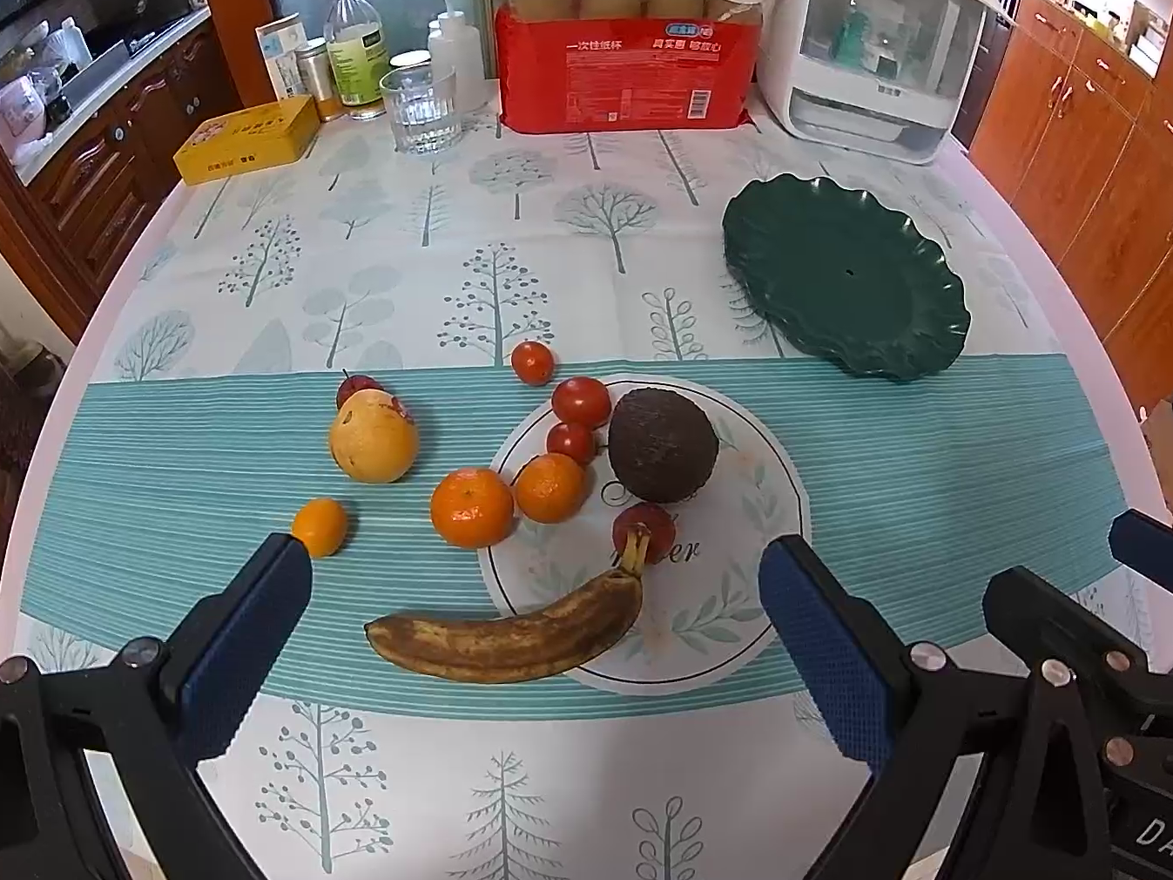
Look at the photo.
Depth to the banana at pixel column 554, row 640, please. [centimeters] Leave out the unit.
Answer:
23.6
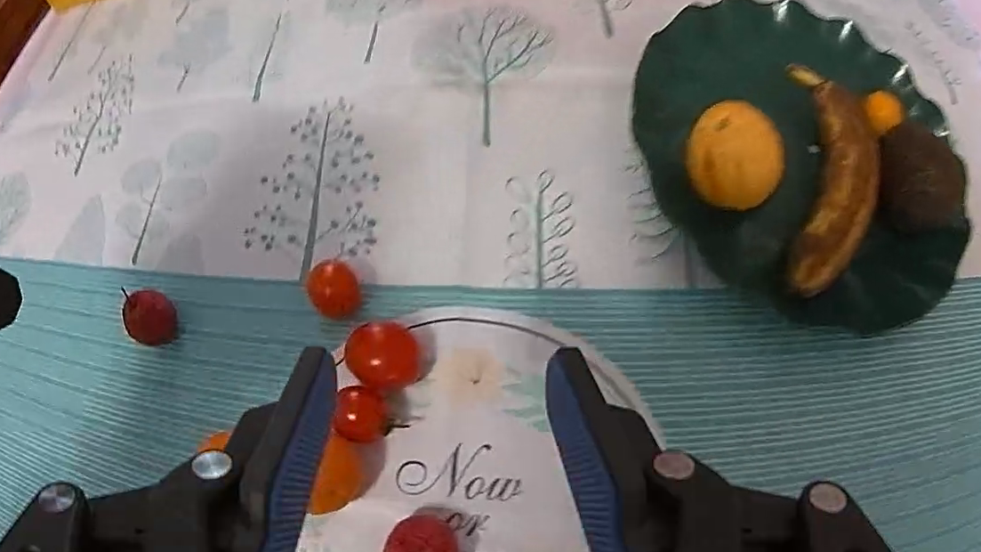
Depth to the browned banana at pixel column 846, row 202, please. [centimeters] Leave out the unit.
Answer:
22.2
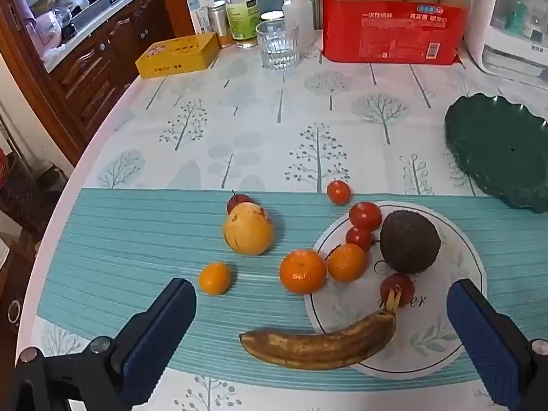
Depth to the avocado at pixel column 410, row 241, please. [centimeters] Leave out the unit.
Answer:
28.0
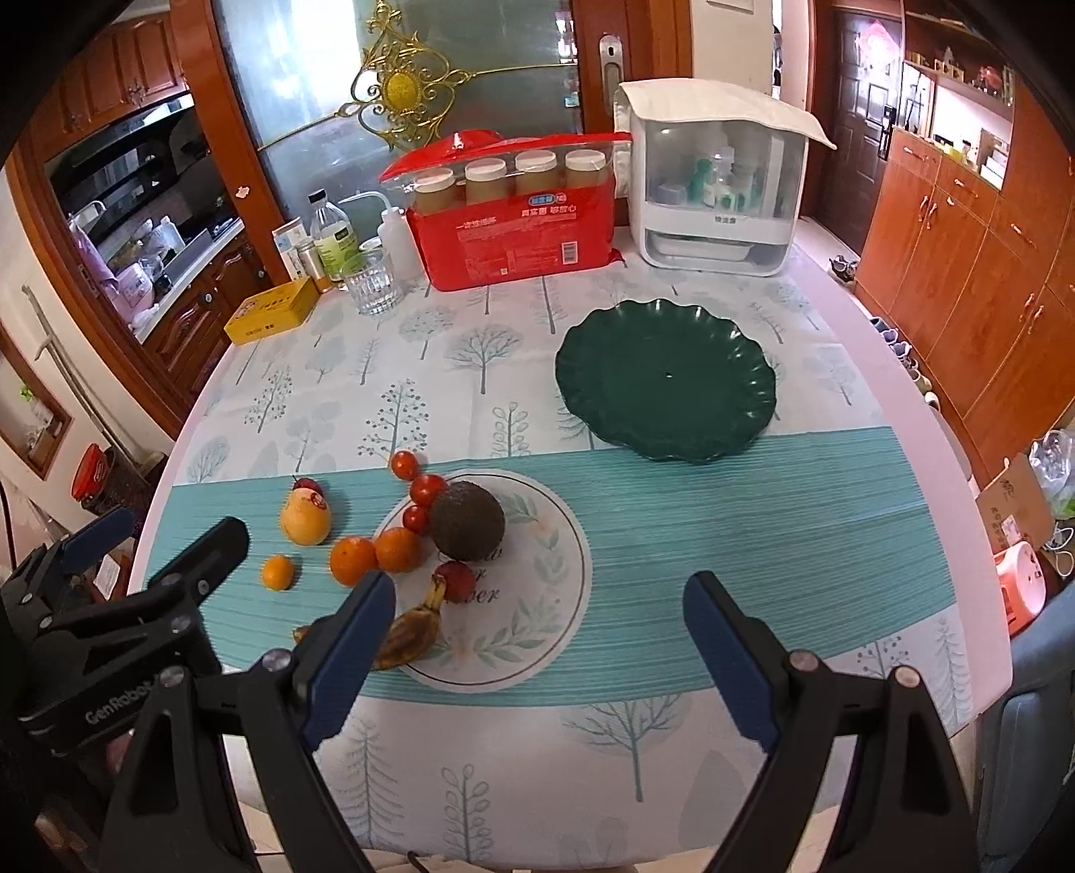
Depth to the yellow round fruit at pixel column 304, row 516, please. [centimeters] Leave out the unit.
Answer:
33.3
